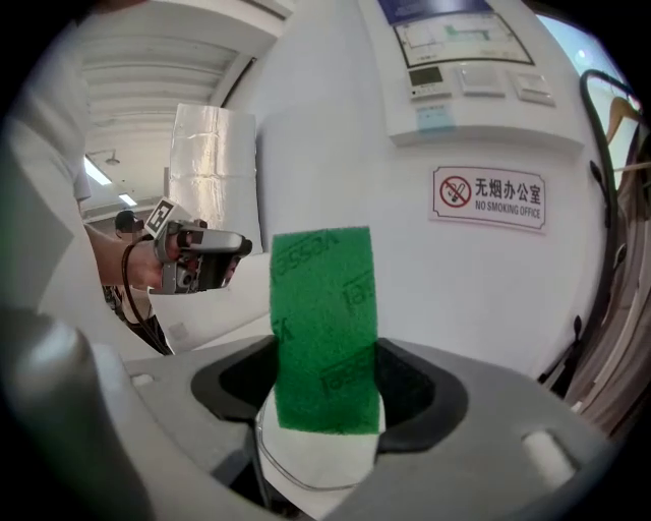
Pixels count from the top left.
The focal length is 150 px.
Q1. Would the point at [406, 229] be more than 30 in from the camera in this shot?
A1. no

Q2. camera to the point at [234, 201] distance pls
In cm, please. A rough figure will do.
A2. Its depth is about 56 cm.

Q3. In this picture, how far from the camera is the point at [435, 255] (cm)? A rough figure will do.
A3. It's 30 cm away.

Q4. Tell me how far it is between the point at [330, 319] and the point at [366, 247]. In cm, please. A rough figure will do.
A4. About 5 cm.

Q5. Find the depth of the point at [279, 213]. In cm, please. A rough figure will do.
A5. Around 61 cm.

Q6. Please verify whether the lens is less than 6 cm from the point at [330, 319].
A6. no

